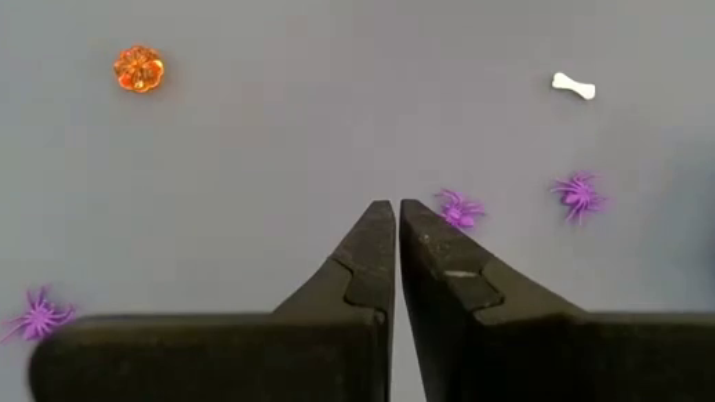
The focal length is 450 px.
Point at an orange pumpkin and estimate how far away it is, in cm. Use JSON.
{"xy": [138, 69], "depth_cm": 22.9}
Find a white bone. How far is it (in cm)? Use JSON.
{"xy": [574, 84], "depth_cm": 25.8}
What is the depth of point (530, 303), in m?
0.060
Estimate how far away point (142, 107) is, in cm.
23.1
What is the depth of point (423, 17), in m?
0.262
